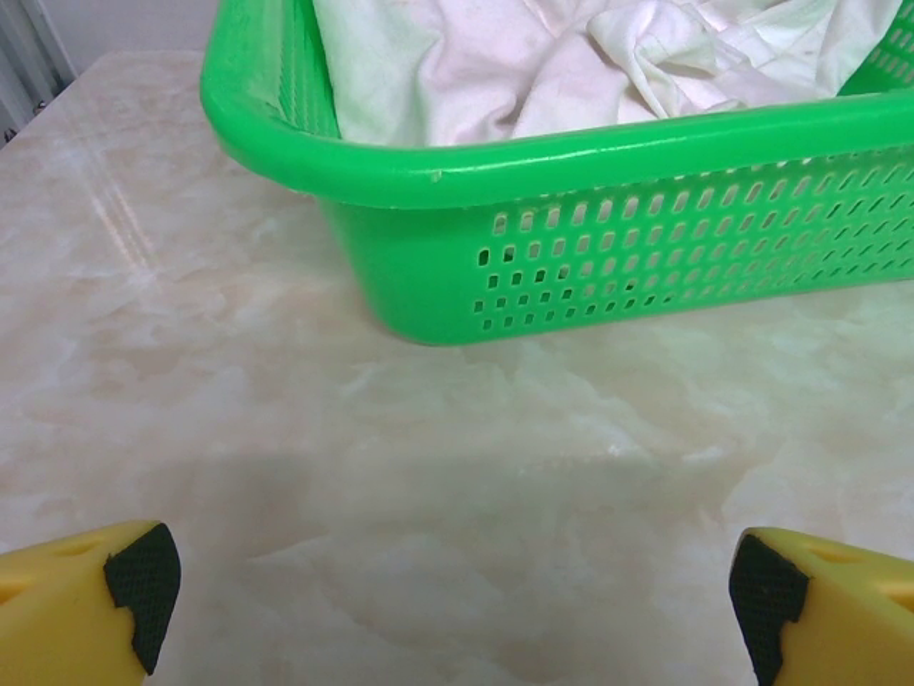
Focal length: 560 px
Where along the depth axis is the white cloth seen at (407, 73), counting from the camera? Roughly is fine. About 25 cm.
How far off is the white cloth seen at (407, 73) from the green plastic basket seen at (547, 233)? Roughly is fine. My estimate is 14 cm.
